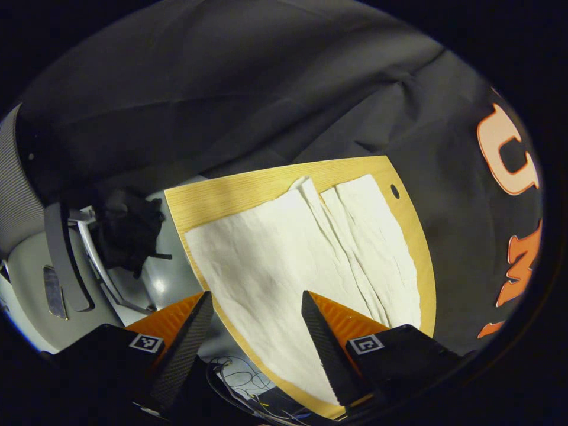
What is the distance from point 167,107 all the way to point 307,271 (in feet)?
1.675

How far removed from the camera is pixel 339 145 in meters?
0.587

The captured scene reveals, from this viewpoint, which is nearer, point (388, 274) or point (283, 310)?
point (283, 310)

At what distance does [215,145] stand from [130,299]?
0.824 metres

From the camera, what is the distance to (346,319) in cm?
9.3

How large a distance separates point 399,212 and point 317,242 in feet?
1.021

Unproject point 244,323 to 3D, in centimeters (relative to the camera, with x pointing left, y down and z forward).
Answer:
(3.8, 13.8, 17.0)

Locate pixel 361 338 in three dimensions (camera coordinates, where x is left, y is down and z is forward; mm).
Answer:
(-40, 67, 66)

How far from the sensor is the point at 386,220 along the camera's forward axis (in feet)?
1.176

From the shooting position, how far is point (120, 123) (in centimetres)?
28.5

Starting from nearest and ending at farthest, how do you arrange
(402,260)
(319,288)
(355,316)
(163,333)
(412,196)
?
(163,333)
(355,316)
(319,288)
(402,260)
(412,196)

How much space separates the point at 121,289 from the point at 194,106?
0.861m

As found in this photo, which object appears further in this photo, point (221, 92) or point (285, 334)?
point (221, 92)

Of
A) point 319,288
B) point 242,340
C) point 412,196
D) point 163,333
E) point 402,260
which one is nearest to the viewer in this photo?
point 163,333

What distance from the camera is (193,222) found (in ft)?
0.616

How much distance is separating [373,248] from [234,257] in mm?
242

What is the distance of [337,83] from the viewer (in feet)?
1.399

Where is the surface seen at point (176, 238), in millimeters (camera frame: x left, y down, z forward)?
(482, 133, 744)

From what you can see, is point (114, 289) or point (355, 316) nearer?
point (355, 316)

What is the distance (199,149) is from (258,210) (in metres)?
0.495

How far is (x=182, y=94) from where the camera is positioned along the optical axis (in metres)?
0.324

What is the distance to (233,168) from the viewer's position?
80.9cm

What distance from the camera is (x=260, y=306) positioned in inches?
7.37
